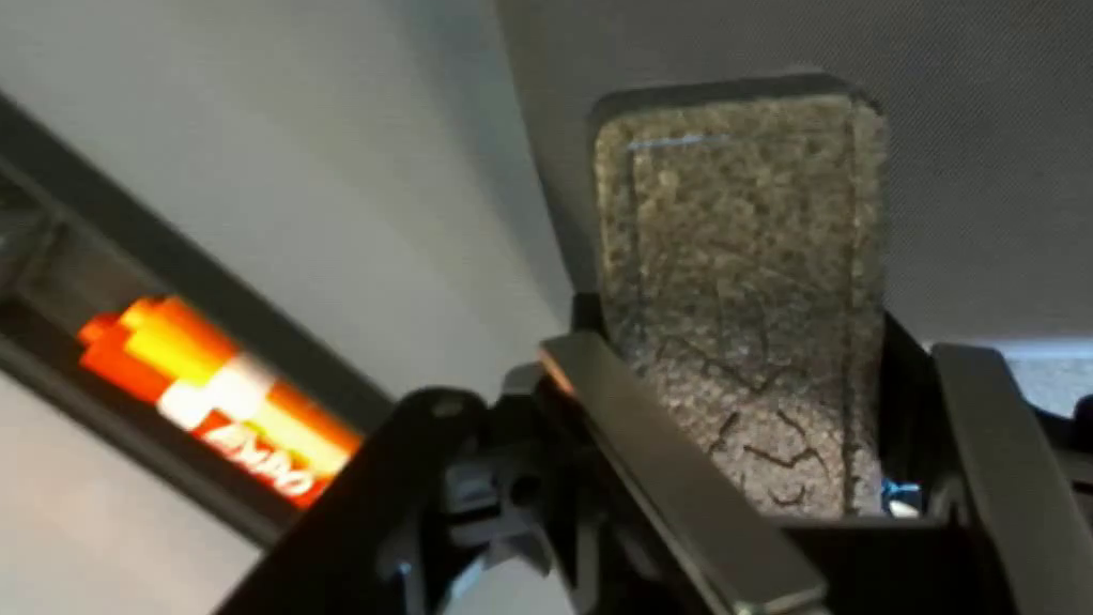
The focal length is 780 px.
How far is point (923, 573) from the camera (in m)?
0.085
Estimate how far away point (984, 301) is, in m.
0.332
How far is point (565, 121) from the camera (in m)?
0.342
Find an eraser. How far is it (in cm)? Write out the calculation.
Position in the image: (742, 198)
Endpoints: (600, 296), (882, 296)
Apparent size = 882 - 600 = 282 px
Actual size: about 5.0 cm
Distance = focal length * actual size / apparent size = 780 * 5.0 / 282 = 13.8 cm
